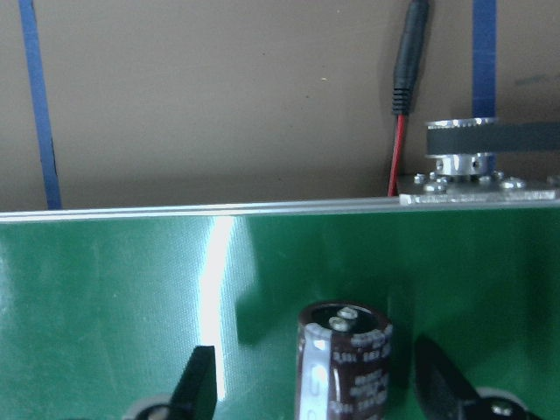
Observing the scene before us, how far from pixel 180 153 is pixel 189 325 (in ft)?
0.326

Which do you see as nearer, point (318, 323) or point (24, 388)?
point (318, 323)

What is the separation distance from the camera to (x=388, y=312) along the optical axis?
144 millimetres

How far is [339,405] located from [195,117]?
0.159 metres

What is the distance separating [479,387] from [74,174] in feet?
0.763

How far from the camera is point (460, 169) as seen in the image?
0.156 metres

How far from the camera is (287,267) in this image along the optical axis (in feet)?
0.493

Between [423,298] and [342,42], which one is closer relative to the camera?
[423,298]

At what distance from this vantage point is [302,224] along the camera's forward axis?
5.75 inches

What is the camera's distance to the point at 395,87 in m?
0.187

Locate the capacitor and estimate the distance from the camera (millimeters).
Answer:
(346, 363), 118 millimeters

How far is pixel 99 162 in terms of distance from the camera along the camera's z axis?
235 mm

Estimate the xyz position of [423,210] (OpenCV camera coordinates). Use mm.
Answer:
(46, 1, 133)

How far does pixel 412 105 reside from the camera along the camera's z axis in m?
0.193

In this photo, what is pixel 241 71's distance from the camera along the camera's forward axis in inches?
8.22

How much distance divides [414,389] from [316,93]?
0.139 metres

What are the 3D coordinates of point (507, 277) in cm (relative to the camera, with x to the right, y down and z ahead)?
(7.3, 2.3, 13.3)

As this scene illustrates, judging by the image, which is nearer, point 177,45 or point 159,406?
point 159,406
